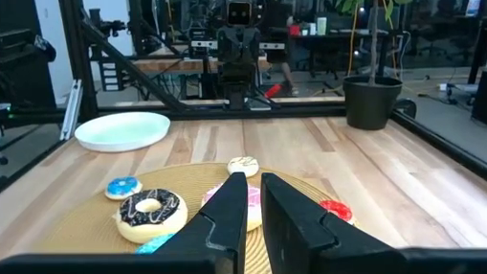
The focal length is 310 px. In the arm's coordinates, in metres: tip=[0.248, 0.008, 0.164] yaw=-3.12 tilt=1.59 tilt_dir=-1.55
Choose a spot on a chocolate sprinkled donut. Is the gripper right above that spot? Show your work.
Chocolate sprinkled donut: at (136, 217)
Going straight down, the gripper lands: below the picture
Gap right in the picture ≈ -0.118 m
Gap up in the picture ≈ 0.188 m
Picture right, in the arm's axes = (cos(yaw), sin(yaw)) = (cos(-3.12), sin(-3.12)) = (-1.000, -0.022)
Picture up, in the arm's axes = (-sin(yaw), cos(yaw)) = (0.022, -1.000)
Move = gap right × picture right + gap up × picture up = -0.118 × (-1.000, -0.022) + 0.188 × (0.022, -1.000) = (0.122, -0.185) m
Goal = tip + move = (0.248, 0.008) + (0.122, -0.185) = (0.370, -0.177) m
Length of the move = √(0.122² + (-0.185)²) = 0.222 m
Lined up (within 0.02 m)? 0.222 ≥ 0.02, so no
